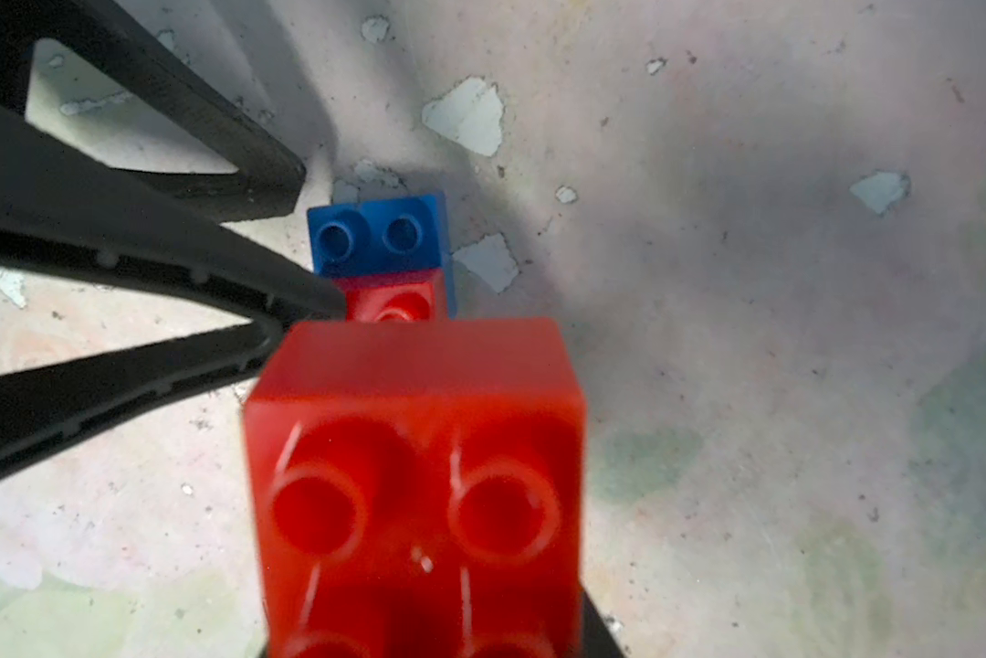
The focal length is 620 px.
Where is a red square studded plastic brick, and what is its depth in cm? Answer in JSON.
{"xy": [411, 426], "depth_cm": 6.1}
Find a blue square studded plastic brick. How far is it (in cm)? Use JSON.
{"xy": [381, 236], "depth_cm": 14.1}
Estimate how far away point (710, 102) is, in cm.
15.0
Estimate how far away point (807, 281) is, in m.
0.152
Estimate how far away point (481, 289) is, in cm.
16.3
